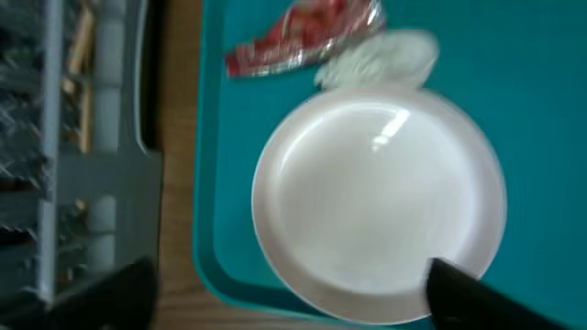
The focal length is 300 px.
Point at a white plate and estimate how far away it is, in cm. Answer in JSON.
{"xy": [380, 186], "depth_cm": 23.8}
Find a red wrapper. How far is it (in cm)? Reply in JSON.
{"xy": [323, 26], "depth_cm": 22.9}
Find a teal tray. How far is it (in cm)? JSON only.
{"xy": [510, 72], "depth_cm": 22.7}
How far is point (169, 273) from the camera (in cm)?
29.0
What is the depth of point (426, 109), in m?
0.231
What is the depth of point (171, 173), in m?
0.286
